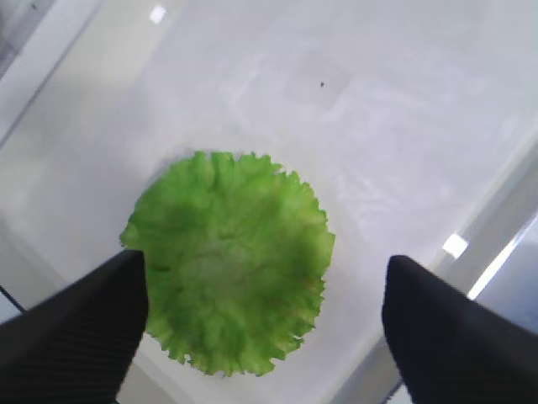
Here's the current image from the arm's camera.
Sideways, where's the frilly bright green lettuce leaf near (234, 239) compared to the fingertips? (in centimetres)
1.9 to the left
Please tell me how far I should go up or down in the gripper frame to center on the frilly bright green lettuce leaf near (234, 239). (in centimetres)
3.7 down
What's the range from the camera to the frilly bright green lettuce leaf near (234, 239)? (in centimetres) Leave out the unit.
22.0
